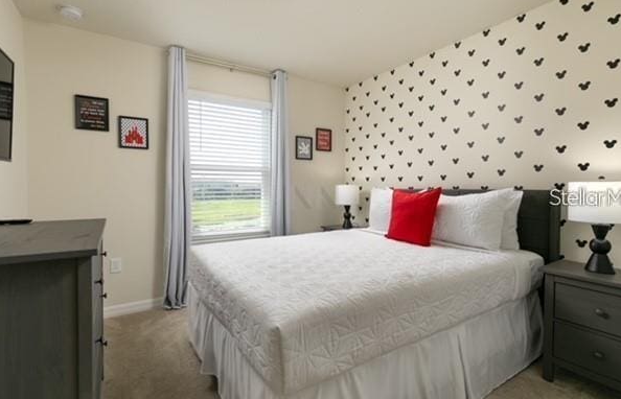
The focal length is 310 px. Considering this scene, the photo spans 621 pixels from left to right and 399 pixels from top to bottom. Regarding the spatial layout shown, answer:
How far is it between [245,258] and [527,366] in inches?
76.9

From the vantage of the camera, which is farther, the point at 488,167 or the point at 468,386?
the point at 488,167

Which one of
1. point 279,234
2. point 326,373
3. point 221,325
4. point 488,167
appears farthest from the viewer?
point 279,234

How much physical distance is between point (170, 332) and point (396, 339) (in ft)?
6.23

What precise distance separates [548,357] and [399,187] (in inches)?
75.8

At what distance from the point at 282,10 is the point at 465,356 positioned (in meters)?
2.57

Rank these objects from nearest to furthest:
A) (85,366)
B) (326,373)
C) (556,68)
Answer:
(85,366) → (326,373) → (556,68)

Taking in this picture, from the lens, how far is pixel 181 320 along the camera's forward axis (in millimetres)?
2680

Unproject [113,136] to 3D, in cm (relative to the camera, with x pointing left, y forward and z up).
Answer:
(176, 275, 56)

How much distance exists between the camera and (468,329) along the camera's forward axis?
169 cm

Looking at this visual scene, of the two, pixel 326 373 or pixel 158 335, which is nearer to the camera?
pixel 326 373

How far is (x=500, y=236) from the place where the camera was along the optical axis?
2.15 meters

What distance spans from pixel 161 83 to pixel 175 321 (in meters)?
2.20

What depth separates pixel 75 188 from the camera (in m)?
2.63

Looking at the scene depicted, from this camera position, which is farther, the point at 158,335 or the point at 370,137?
the point at 370,137

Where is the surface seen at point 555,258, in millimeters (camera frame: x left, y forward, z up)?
(-1720, 2132, -414)

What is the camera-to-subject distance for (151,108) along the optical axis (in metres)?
2.90

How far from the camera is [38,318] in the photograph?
855 millimetres

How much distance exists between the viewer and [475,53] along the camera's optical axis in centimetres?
263

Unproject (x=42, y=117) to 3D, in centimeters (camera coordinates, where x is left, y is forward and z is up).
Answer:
(216, 249, 66)

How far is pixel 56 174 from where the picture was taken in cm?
256

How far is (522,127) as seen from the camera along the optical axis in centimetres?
235

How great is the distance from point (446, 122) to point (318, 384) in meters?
2.55
